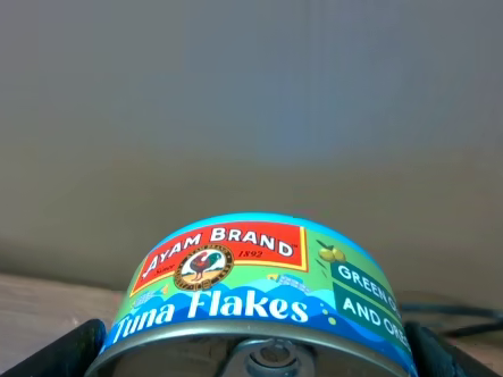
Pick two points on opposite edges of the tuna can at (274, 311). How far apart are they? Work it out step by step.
Actual size ≈ 6.4 cm
Edge pixels: (118, 311), (397, 311)
Size in pixels = 397 - 118 = 279 px
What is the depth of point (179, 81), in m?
0.187
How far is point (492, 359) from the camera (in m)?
0.232
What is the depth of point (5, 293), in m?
0.322
